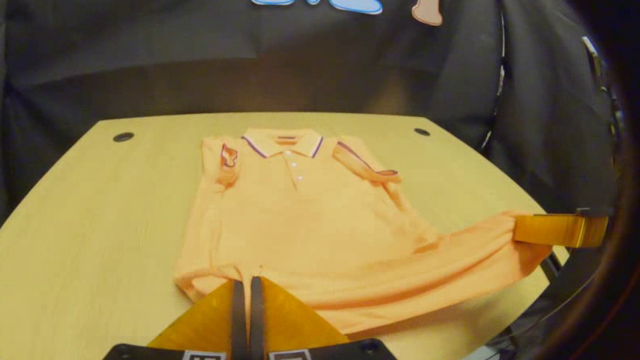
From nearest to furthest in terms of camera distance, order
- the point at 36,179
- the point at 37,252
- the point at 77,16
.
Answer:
the point at 37,252
the point at 77,16
the point at 36,179

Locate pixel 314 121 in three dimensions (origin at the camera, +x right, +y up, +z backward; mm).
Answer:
(-11, 184, -702)

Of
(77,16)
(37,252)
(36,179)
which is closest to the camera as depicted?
(37,252)

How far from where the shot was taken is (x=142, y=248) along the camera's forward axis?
24.8 centimetres

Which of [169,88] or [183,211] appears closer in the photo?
[183,211]

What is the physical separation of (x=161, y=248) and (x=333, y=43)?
2.390 feet

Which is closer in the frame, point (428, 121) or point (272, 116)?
point (272, 116)

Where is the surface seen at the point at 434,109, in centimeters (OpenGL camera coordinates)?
(41.4, 26.2, -80.1)

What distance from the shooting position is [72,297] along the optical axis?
5.98 inches

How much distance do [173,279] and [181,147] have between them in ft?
1.155

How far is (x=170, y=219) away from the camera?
0.993ft

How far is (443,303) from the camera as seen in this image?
19.7 cm

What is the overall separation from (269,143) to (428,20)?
27.27 inches

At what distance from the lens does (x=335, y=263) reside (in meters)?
0.298

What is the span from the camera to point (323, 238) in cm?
33.1

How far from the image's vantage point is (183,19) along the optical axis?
1.602ft

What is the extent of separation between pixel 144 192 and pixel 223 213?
0.145 meters

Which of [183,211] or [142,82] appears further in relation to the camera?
[142,82]

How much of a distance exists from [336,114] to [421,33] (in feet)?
1.407

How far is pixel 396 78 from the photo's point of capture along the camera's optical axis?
76.0 centimetres

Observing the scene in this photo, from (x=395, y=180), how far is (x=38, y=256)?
580mm

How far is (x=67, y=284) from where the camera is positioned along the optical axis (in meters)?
0.162

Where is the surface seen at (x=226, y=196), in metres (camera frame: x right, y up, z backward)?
(-0.139, -0.030, -0.365)
